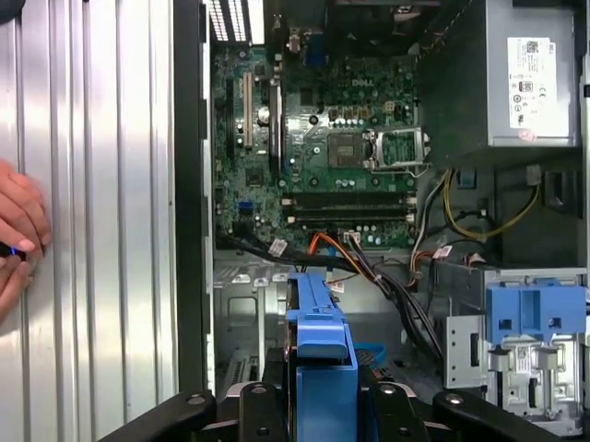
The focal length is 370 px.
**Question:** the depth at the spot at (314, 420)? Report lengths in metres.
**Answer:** 0.124 metres

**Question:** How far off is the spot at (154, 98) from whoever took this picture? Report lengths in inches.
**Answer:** 17.8 inches

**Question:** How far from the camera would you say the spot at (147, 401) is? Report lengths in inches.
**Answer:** 17.7 inches

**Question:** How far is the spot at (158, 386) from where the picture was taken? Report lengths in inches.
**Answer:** 17.7 inches

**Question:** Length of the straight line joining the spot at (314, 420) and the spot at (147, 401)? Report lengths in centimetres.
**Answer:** 40.6 centimetres

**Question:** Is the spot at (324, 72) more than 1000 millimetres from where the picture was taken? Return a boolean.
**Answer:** false

